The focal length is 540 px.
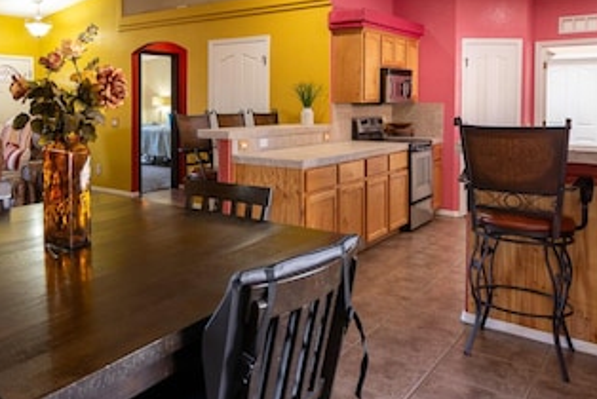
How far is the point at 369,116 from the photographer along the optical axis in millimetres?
6510

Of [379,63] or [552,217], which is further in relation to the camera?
[379,63]

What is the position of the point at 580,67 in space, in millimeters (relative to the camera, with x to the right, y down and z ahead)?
(3366, -1692, 7478)

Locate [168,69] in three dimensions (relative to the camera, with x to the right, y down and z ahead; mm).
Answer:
(-2564, -2572, 10270)

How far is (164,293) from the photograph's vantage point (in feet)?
4.46

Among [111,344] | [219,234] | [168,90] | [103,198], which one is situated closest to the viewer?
[111,344]

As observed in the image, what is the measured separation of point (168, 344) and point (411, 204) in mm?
4881

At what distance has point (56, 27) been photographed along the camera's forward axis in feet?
25.1

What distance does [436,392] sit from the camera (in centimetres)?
280

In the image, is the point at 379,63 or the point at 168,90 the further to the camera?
the point at 168,90

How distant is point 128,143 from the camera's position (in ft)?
23.4

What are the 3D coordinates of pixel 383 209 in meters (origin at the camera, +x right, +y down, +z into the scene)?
(0.70, 0.06, 5.21)

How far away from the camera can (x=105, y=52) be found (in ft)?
23.5

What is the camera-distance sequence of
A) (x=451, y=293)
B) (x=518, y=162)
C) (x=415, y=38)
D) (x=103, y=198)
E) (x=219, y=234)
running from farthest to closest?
(x=415, y=38) → (x=451, y=293) → (x=518, y=162) → (x=103, y=198) → (x=219, y=234)

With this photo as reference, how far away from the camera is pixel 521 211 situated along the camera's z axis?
3099mm

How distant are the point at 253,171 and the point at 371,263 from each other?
1.29 m

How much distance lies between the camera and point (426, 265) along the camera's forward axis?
4.76 meters

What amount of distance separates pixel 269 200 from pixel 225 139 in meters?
2.06

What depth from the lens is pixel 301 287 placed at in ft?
3.87

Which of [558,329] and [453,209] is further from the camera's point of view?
[453,209]

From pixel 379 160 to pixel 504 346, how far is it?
6.85 feet

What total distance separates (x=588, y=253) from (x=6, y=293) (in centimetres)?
300

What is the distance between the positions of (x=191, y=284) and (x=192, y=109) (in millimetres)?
5573
